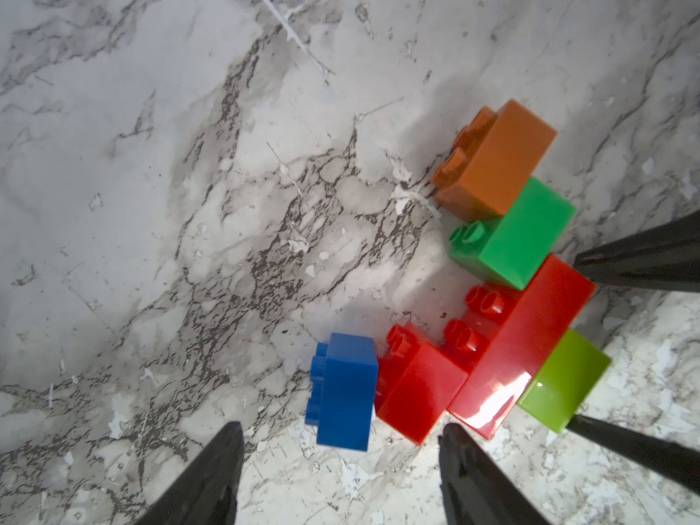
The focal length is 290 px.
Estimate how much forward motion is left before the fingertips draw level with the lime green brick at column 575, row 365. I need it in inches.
0.7 inches.

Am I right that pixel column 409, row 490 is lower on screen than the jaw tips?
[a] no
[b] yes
b

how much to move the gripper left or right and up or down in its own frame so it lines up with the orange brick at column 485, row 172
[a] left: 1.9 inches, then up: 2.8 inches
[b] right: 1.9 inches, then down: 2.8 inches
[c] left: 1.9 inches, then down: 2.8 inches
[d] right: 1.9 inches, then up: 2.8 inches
d

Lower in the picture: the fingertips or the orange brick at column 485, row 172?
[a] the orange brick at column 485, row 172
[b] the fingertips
b

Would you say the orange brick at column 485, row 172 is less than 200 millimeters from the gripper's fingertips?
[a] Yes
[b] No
a

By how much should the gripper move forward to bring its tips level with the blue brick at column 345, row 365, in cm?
1.4 centimeters.

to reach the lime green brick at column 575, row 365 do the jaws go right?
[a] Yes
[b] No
a

